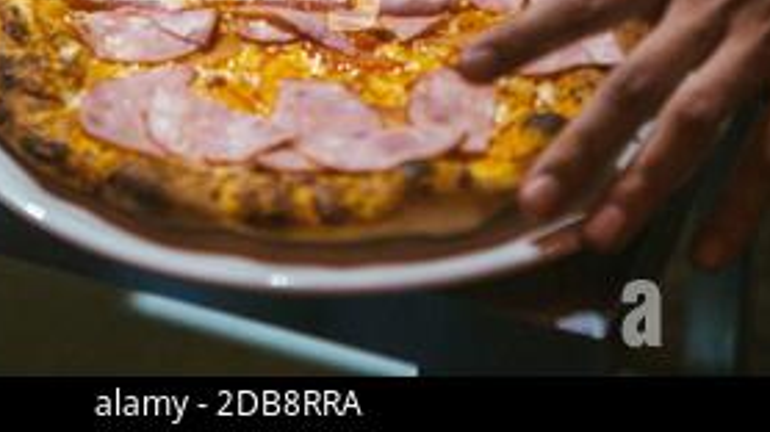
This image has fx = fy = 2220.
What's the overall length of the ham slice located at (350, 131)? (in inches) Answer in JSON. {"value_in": 3}
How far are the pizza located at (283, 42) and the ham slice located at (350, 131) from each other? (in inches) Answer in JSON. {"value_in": 3}
